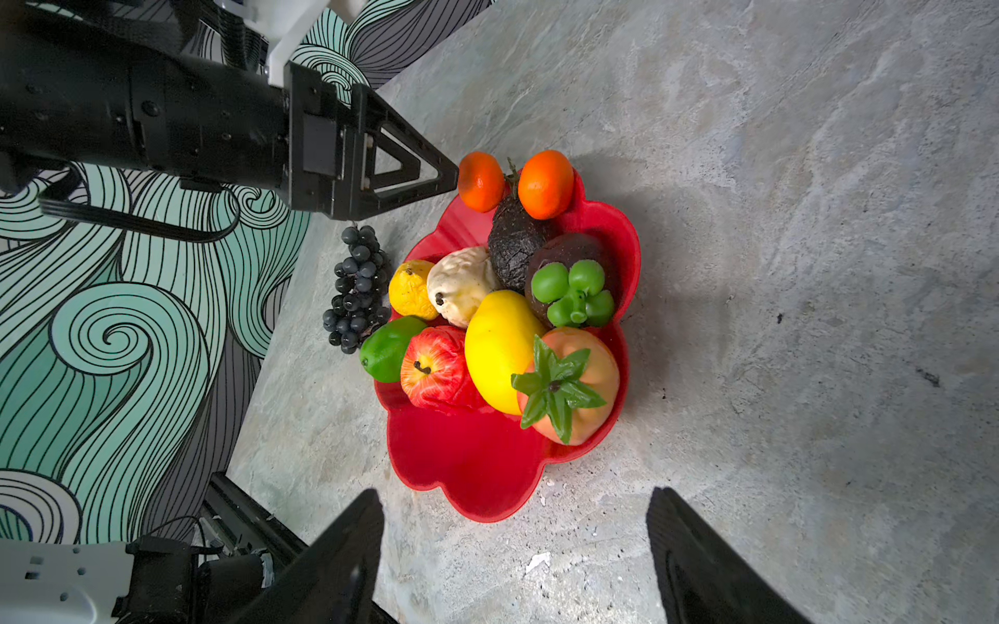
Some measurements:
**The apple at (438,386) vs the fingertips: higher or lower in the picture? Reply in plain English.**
The apple at (438,386) is higher in the picture.

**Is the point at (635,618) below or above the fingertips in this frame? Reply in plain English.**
In the frame, the point at (635,618) is below the fingertips.

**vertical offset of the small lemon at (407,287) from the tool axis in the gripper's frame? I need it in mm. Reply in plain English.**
In the end effector's frame, the vertical correction needed to align with the small lemon at (407,287) is 38 millimeters down.

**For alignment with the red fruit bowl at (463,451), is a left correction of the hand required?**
yes

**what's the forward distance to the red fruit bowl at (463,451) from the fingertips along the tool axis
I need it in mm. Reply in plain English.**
Along where the gripper points, the separation between its tips and the red fruit bowl at (463,451) is 138 millimeters.

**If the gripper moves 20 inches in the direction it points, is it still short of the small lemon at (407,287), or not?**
no

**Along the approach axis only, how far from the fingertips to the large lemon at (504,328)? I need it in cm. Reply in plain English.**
To be level with the large lemon at (504,328), the gripper must still advance 14.7 centimeters.

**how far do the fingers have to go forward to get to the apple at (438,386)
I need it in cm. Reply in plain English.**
Looking down the gripper's axis, the fingertips are behind the apple at (438,386) by 14.8 centimeters.

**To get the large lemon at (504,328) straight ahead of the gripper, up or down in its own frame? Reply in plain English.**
In the gripper frame, pointing straight at the large lemon at (504,328) requires the gripper to move down.

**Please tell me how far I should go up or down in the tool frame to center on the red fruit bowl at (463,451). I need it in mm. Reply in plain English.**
The gripper's vertical error to the red fruit bowl at (463,451), expressed in its own frame, is 130 millimeters down.

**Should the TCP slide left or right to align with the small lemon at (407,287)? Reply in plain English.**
Aligning the TCP with the small lemon at (407,287) requires a shift to the left.

